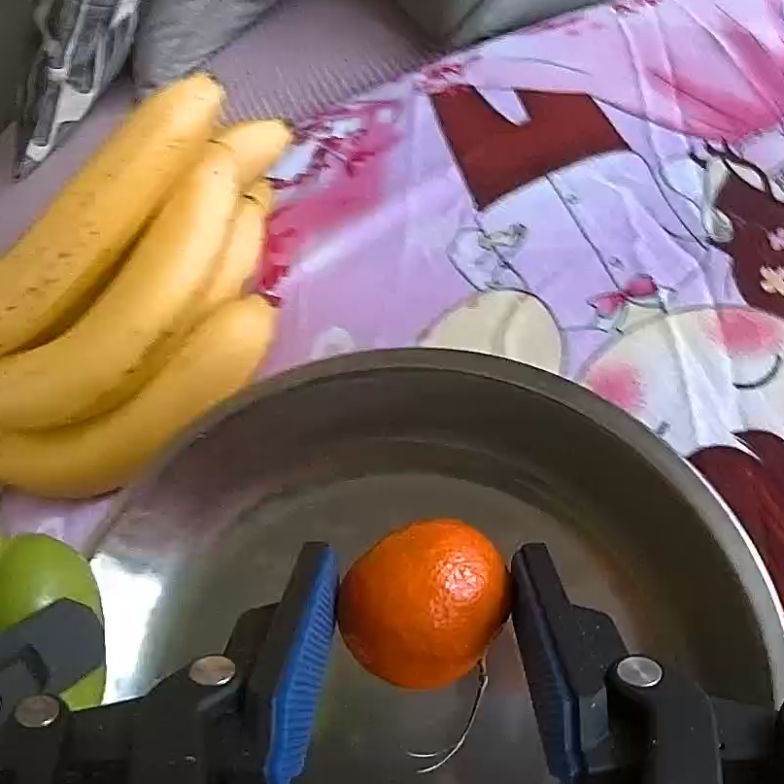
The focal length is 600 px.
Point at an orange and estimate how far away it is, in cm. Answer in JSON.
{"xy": [425, 604], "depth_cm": 10.7}
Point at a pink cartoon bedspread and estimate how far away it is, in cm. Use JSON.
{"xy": [710, 205], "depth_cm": 21.6}
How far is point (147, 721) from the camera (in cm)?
6.7
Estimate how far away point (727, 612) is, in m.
0.130
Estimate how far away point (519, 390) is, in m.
0.172
